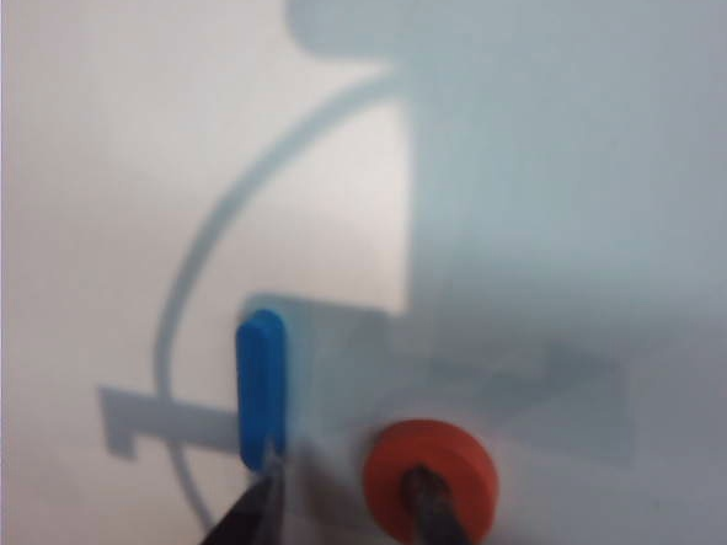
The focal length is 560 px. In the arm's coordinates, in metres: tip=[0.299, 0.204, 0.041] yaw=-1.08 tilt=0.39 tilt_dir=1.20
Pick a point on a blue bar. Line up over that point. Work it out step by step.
Blue bar: at (260, 386)
Going straight down, the gripper lands at: (355, 464)
Gap right in the image ~ -0.018 m
Gap up in the image ~ 0.013 m
Image right, in the arm's axes = (cos(yaw), sin(yaw)) = (cos(-1.08), sin(-1.08)) = (0.471, -0.882)
Image up, in the arm's axes = (-sin(yaw), cos(yaw)) = (0.882, 0.471)
Move = gap right * image right + gap up * image up = -0.018 * (0.471, -0.882) + 0.013 * (0.882, 0.471) = (0.003, 0.022) m
Target = tip + move = (0.299, 0.204) + (0.003, 0.022) = (0.302, 0.226) m
Distance to move = sqrt(0.003**2 + 0.022**2) = 0.022 m
Lined up before the move (within 0.02 m)? 0.022 >= 0.02, so no
